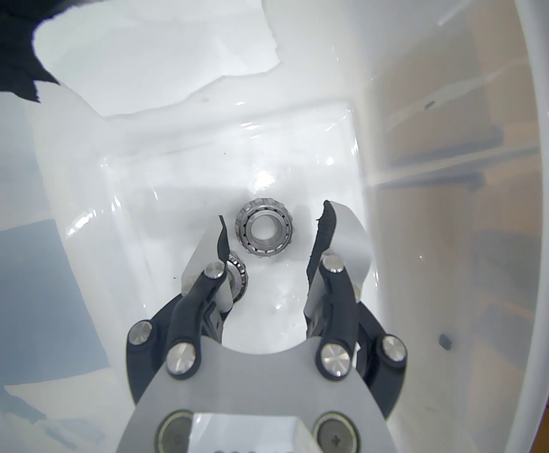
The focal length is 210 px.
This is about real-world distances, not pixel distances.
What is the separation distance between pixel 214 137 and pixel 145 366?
0.394 feet

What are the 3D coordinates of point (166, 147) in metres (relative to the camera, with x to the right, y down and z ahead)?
(-0.064, -0.044, 0.128)

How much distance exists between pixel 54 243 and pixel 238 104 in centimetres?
15.1

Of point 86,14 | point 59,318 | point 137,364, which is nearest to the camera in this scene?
point 137,364

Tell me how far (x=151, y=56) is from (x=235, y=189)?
9.7cm

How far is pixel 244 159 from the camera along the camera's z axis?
0.134 meters

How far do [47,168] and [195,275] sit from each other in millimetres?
127

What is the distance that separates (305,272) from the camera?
0.148 metres

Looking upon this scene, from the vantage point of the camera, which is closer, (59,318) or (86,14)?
(86,14)

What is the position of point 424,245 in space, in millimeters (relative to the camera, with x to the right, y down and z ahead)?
(88, 15, 110)

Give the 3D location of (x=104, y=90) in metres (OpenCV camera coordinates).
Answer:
(-0.101, -0.079, 0.121)

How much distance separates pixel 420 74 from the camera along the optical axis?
0.285ft

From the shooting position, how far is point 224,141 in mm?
131

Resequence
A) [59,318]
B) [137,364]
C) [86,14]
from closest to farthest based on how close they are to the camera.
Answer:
[137,364]
[86,14]
[59,318]

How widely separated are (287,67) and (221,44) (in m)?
0.043

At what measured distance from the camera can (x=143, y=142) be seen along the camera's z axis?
4.99 inches

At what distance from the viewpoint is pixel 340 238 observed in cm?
9.2

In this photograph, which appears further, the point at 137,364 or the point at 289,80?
the point at 289,80

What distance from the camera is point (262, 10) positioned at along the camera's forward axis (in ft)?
0.404

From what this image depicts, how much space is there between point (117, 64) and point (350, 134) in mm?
156

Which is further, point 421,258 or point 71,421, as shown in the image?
point 71,421

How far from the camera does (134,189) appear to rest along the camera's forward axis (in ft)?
0.426

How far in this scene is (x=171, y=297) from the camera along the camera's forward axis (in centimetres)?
14.0
